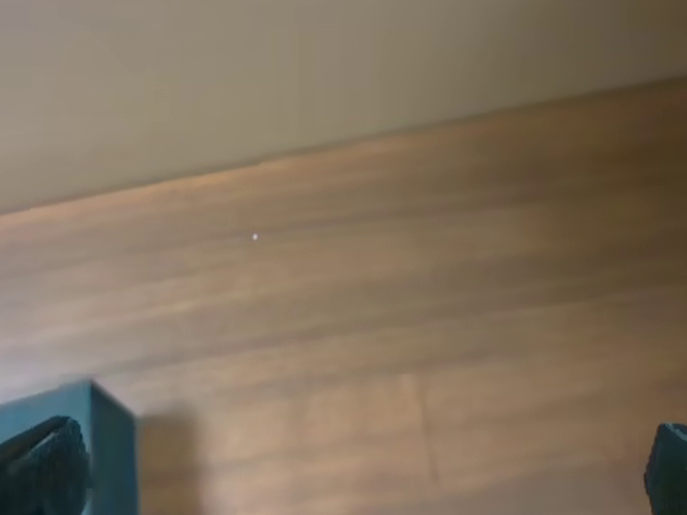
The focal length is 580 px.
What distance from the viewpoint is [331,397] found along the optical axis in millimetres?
495

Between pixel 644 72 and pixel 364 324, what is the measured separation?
1.435 ft

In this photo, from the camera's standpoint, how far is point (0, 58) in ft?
1.698

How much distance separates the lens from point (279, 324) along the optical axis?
1.777 feet

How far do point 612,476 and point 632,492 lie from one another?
1.6 centimetres

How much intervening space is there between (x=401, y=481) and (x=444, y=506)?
0.037 m

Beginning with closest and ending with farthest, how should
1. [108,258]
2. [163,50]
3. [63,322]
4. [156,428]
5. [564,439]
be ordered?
[564,439]
[156,428]
[163,50]
[63,322]
[108,258]

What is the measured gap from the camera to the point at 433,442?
463 mm

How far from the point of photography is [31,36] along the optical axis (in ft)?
1.659

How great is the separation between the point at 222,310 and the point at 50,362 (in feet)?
0.534

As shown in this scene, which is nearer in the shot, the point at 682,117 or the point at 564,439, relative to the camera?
the point at 564,439

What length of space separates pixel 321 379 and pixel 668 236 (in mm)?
354

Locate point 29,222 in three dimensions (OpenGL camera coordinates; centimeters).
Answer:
(-34.7, 3.9, -65.5)

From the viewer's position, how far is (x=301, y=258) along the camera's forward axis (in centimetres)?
58.1

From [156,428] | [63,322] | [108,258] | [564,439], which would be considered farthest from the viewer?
[108,258]

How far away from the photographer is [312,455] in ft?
1.545

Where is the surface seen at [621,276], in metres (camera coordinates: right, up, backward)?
(0.257, -0.017, -0.523)

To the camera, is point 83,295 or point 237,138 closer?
point 83,295

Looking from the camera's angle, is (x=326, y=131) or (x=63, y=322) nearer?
(x=63, y=322)

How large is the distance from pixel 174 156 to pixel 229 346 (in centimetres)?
23.4

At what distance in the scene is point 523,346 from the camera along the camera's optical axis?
498mm

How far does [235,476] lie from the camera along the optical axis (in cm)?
46.9

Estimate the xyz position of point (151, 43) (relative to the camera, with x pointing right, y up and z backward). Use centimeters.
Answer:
(-17.5, 19.5, -52.8)
